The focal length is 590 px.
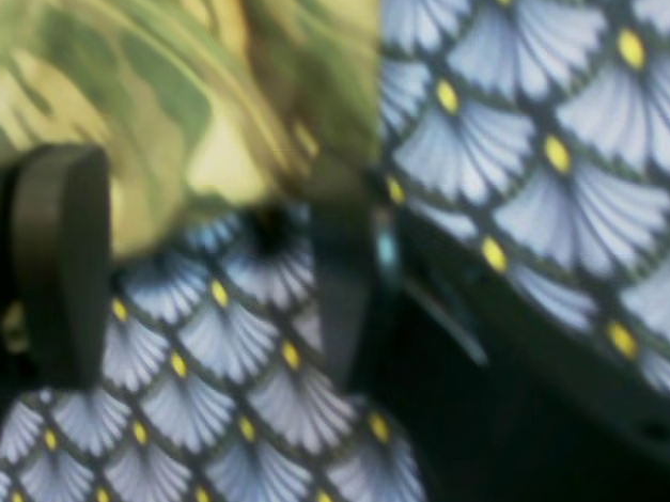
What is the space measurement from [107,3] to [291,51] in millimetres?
58

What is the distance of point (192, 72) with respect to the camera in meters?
0.16

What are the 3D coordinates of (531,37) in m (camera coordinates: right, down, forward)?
(0.045, -0.051, 0.149)

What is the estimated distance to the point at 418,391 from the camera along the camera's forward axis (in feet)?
0.29

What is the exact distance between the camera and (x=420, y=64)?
0.16 metres

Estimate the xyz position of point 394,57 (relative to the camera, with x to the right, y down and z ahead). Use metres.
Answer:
(0.015, -0.051, 0.158)

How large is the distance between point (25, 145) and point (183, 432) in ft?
0.34

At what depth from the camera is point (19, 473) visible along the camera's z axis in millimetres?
187

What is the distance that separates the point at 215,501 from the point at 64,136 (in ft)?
0.39

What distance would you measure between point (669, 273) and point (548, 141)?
0.120 feet

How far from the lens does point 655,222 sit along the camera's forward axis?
0.14 meters

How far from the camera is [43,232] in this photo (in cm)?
7.8

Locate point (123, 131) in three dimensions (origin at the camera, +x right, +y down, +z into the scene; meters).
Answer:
(-0.064, -0.037, 0.169)

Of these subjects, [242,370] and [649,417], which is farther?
[242,370]

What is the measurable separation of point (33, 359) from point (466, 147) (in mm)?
111

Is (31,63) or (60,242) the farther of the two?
(31,63)

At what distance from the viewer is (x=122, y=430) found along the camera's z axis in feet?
0.58

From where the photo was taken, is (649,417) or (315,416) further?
(315,416)

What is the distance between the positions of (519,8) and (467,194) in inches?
1.82

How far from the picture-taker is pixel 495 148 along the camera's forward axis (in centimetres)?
15.0

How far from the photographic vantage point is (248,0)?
0.17 meters
